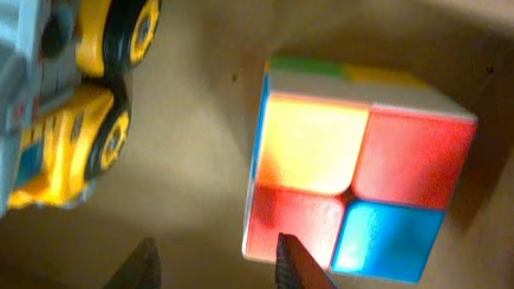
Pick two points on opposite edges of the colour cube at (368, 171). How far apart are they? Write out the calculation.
Real size ≈ 5.3 cm
Edge pixels: (252, 155), (455, 184)
Size in pixels = sqrt((455 - 252)^2 + (184 - 155)^2) = 205 px
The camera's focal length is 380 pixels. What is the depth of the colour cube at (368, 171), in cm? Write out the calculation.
Distance from the camera = focal length * real size / size in pixels = 380 * 5.3 / 205 = 9.8 cm
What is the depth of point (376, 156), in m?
0.098
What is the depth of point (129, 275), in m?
0.072
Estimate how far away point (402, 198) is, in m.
0.101
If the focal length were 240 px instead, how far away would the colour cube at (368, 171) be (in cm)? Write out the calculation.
Distance from the camera = focal length * real size / size in pixels = 240 * 5.3 / 205 = 6.2 cm
